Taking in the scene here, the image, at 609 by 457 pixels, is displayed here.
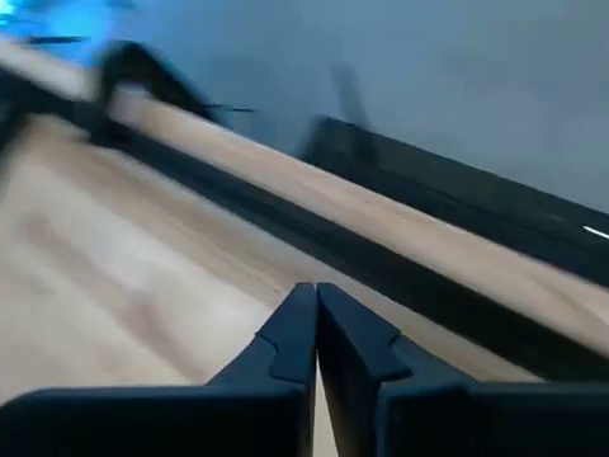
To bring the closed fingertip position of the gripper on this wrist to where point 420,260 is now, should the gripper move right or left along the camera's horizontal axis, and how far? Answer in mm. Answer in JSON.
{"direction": "right", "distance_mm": 48}

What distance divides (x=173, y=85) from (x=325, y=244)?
0.173m

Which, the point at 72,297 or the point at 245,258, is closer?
the point at 245,258

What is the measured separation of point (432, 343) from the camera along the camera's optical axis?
19.0 centimetres

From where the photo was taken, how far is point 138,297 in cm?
25.2

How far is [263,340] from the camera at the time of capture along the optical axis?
2.82 inches

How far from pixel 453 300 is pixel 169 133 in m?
0.197

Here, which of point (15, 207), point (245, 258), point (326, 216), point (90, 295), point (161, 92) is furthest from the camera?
point (15, 207)

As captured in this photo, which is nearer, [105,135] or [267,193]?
[267,193]

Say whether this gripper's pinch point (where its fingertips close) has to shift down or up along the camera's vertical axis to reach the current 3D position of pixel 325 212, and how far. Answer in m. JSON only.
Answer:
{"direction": "up", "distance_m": 0.027}

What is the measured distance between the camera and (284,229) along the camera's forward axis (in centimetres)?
22.6

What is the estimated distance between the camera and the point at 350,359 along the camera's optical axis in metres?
0.073

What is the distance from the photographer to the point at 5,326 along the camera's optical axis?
11.21 inches

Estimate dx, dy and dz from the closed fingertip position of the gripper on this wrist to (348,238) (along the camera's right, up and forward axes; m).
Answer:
(0.017, 0.014, 0.097)

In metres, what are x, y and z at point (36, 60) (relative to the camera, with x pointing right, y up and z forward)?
(-0.220, 0.138, 0.324)

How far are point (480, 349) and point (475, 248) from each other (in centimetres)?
4.4

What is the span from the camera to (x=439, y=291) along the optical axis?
7.36 inches

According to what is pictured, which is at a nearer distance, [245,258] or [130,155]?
[245,258]

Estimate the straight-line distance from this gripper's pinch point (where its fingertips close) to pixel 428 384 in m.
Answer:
0.052

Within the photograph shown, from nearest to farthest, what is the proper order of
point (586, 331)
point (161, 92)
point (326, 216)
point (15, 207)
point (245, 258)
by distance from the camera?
point (586, 331), point (326, 216), point (245, 258), point (161, 92), point (15, 207)

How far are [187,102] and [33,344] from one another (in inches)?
7.86

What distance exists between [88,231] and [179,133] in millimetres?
97

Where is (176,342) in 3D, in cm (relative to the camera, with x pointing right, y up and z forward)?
(-7.4, -6.6, 23.5)

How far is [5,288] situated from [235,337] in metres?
0.199

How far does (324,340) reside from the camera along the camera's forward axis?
91 mm

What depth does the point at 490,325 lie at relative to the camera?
0.178 meters

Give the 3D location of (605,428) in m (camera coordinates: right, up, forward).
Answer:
(0.026, -0.017, 0.037)
